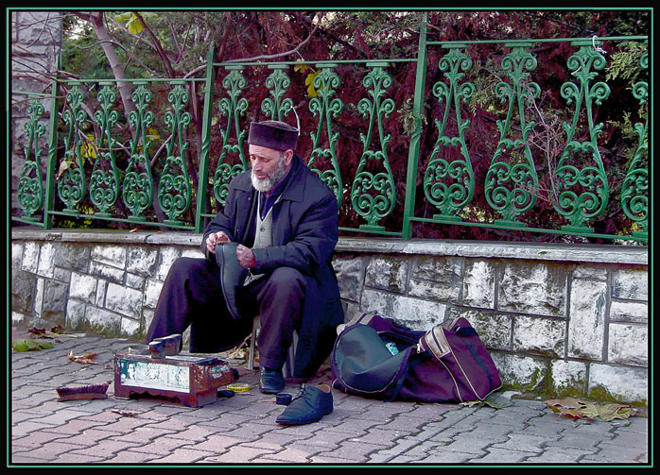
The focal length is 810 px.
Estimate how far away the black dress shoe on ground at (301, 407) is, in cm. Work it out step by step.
Edge pixels: (283, 410), (333, 409)
Physical size: about 24.7 cm
Size in the image = sqrt((333 - 283)^2 + (410 - 409)^2) = 50 px
Depth = focal length * physical size / size in the image = 810 * 24.7 / 50 = 400.1 cm
